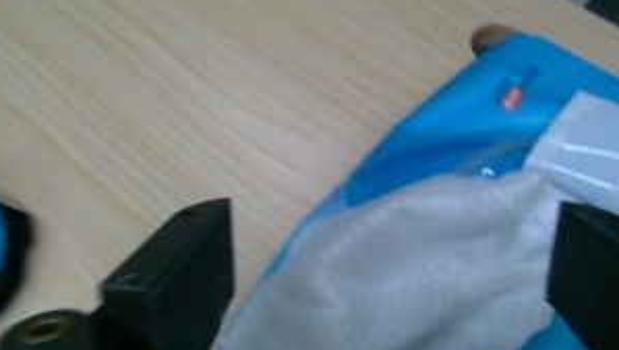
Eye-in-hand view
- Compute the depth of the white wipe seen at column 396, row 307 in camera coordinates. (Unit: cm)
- 11.3 cm
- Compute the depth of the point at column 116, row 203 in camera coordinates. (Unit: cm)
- 21.2 cm
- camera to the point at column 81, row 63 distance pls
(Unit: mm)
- 258 mm
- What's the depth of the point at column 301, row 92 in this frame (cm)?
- 25.5 cm
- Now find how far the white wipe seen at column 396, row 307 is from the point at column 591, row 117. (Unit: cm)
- 10.7 cm
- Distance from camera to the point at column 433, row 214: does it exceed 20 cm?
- No
